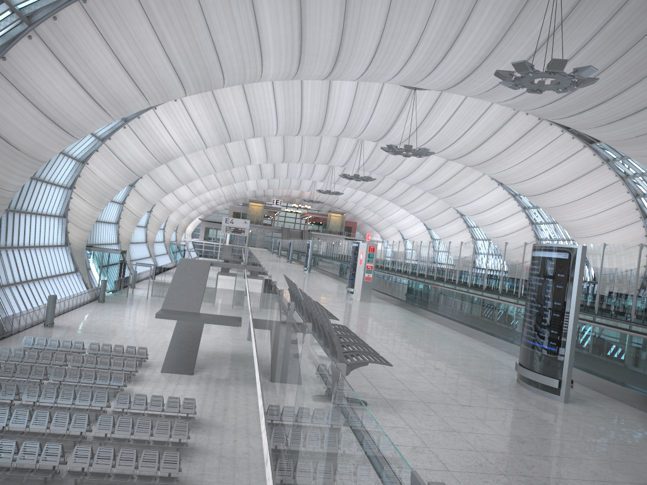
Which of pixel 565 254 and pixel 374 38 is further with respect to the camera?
pixel 374 38

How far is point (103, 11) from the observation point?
23.1 m

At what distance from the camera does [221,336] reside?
120 ft

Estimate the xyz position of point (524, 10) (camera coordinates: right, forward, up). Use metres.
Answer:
(9.18, 25.64, 10.63)

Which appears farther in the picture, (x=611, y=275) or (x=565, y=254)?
(x=611, y=275)

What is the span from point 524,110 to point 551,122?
8.71 m

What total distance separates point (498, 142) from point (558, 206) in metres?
9.86

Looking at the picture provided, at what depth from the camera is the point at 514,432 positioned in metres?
5.17

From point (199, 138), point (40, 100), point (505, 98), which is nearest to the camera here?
point (40, 100)

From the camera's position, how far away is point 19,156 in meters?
27.1

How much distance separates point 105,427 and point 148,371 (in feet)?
29.0

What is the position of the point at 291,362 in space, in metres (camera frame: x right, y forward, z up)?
(-0.19, 3.31, -0.71)

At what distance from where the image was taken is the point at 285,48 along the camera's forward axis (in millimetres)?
27826

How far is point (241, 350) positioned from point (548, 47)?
75.6ft

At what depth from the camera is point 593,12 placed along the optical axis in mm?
25474

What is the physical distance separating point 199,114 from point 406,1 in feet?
71.8

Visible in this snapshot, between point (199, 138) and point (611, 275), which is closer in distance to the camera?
point (611, 275)

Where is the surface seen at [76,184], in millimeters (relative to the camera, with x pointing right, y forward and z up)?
(-18883, 42774, 4462)

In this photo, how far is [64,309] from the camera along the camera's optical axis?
3812cm

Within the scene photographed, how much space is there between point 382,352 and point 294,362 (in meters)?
5.63

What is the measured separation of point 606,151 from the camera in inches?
1743

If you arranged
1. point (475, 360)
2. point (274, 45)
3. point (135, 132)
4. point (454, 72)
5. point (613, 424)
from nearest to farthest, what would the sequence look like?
point (613, 424) → point (475, 360) → point (274, 45) → point (454, 72) → point (135, 132)

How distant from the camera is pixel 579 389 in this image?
7.59 metres
